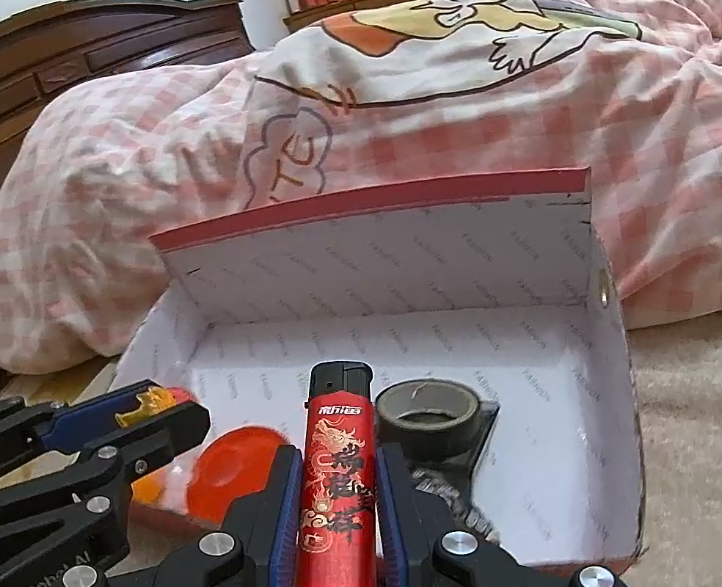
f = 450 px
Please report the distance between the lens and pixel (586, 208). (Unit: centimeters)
20.3 centimeters
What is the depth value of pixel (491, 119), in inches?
9.6 inches
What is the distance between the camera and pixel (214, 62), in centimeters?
163.2 centimeters
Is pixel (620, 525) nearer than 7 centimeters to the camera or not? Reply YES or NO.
NO
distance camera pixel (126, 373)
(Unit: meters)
0.260 meters
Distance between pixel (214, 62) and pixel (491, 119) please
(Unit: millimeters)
1769 millimeters
